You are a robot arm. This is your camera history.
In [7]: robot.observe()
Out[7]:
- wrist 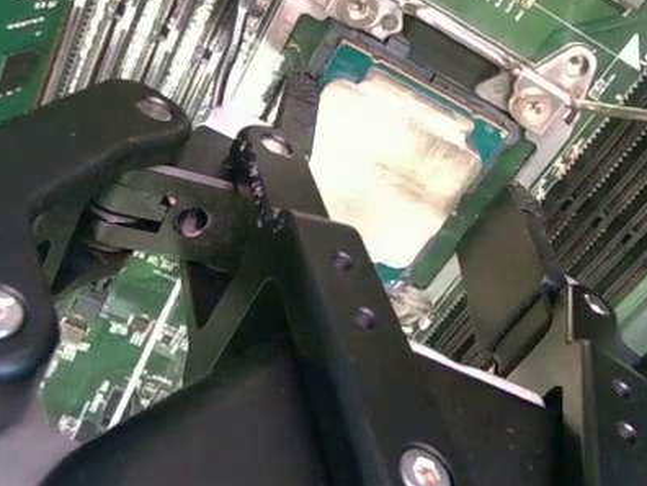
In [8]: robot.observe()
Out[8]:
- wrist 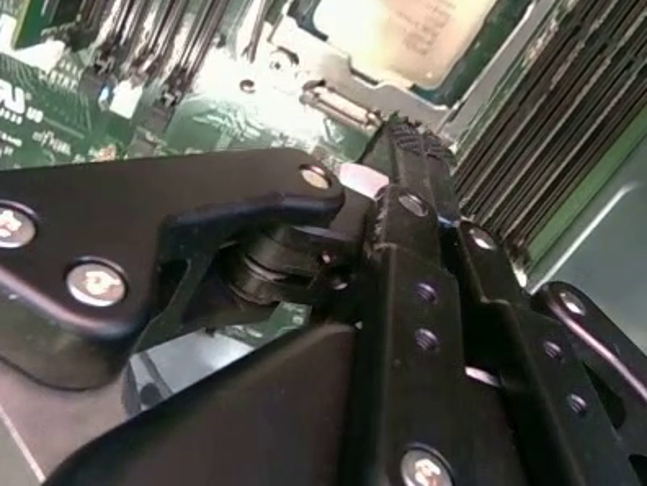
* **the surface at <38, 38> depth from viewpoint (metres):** 0.17
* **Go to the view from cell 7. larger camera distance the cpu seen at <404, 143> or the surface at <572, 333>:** cpu seen at <404, 143>
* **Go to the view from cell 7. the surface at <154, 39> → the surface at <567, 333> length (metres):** 0.11
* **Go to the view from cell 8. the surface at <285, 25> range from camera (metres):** 0.18
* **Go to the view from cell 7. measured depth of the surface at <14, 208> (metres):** 0.07
